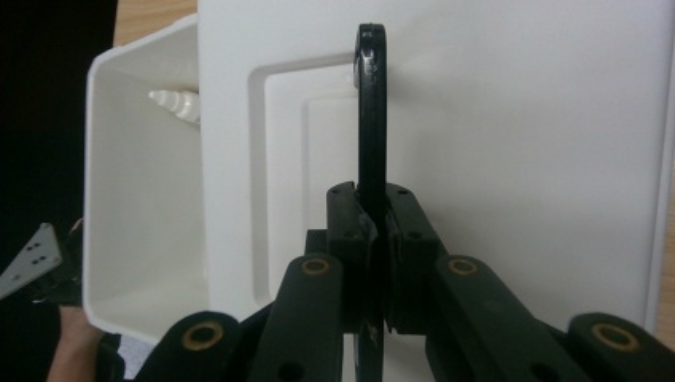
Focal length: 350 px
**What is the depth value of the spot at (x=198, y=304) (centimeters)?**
approx. 33.8 centimeters

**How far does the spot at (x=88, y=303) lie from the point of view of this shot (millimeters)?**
approx. 307 millimeters

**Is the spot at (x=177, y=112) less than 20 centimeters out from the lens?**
nope

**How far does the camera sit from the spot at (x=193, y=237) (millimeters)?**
approx. 396 millimeters

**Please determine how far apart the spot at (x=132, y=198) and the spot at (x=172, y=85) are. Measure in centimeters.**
approx. 12.3 centimeters

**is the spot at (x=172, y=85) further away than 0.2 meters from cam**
yep

